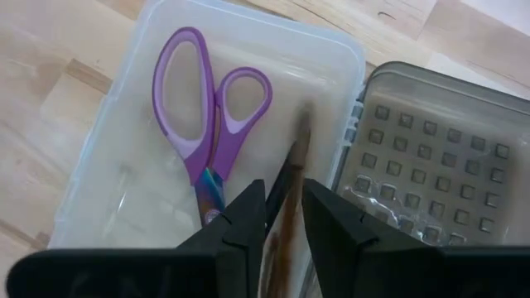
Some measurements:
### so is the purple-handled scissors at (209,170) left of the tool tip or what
yep

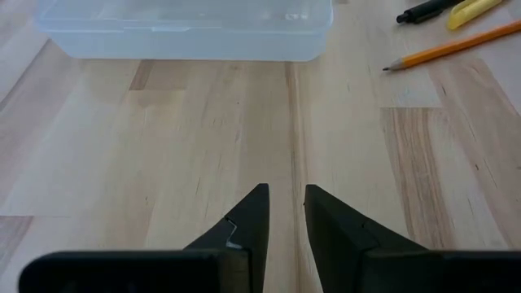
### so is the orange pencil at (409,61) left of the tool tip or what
nope

